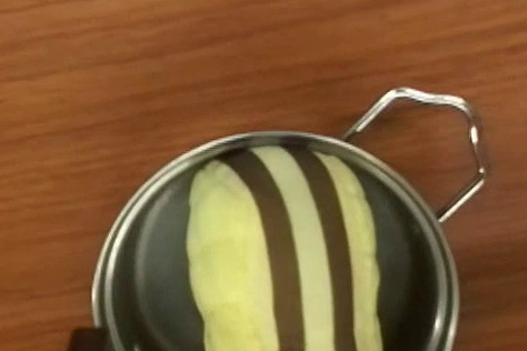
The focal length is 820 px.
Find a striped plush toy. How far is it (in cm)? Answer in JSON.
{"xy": [281, 247], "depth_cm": 19.3}
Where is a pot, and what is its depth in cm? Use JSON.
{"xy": [142, 302], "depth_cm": 25.7}
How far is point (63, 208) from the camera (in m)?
0.26
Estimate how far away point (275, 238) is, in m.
0.19
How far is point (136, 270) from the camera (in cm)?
25.2
